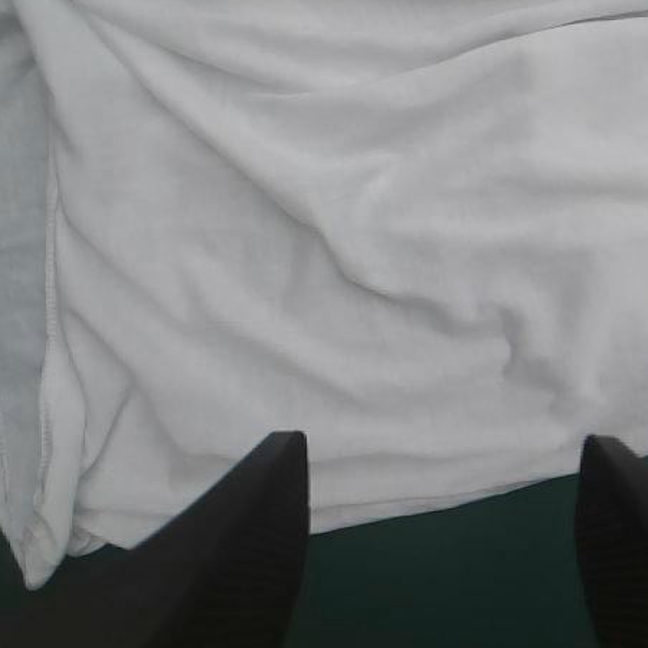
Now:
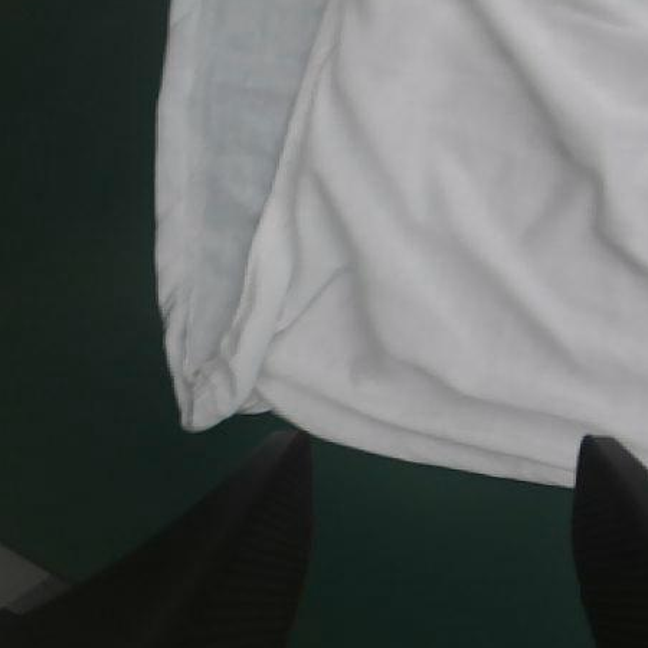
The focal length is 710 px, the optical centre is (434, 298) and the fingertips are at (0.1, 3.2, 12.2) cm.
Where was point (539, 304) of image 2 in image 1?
[315, 359]
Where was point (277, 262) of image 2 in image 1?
[67, 403]
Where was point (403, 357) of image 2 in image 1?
[201, 453]
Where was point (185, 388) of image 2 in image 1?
[19, 549]
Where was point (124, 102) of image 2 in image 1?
out of view
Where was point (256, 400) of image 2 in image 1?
[88, 539]
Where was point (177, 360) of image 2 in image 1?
[7, 524]
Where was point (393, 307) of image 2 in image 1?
[182, 408]
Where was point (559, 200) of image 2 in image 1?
[302, 260]
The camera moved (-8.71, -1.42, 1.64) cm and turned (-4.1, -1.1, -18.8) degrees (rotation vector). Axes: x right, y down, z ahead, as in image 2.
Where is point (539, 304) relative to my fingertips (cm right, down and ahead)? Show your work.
In image 1: (315, 359)
Lens distortion: small
Corrected for the turn = (315, 359) rotated by (4.1, 1.1, 18.8) degrees = (324, 270)
Disparity in x = 324 - 539 = -215 px
Pixels from centre = 324 - 434 = -110 px
Depth = (focal length * move right - pixels from centre * move ahead) / disparity = (710 * (-8.71) - (-110) * 1.64) / (-215) = (-6184.1 - (-180.4)) / (-215) = -6003.7 / (-215) = 27.9 cm
Right of the camera = (x - centre x) * depth / focal length = (539 - 434) * 27.9 / 710 = 4.1 cm
Down from the camera = (y - centre y) * depth / focal length = (304 - 298) * 27.9 / 710 = 0.2 cm
Offset = (right, down, depth) - fingertips = (4.1, 0.2, 27.9) - (0.1, 3.2, 12.2) = (4.0, -3.0, 15.7) cm
If I closed now, would that point be between the fingertips? no
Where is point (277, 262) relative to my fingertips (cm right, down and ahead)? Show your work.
In image 1: (67, 403)
Lens distortion: small
Corrected for the turn = (67, 403) rotated by (4.1, 1.1, 18.8) degrees = (79, 232)
Disparity in x = 79 - 277 = -198 px
Pixels from centre = 79 - 434 = -355 px
Depth = (focal length * move right - pixels from centre * move ahead) / disparity = (710 * (-8.71) - (-355) * 1.64) / (-198) = (-6184.1 - (-582.2)) / (-198) = -5601.9 / (-198) = 28.3 cm
Right of the camera = (x - centre x) * depth / focal length = (277 - 434) * 28.3 / 710 = -6.3 cm
Down from the camera = (y - centre y) * depth / focal length = (262 - 298) * 28.3 / 710 = -1.4 cm
Offset = (right, down, depth) - fingertips = (-6.3, -1.4, 28.3) - (0.1, 3.2, 12.2) = (-6.4, -4.6, 16.1) cm
If I closed now, would that point be between the fingertips? no
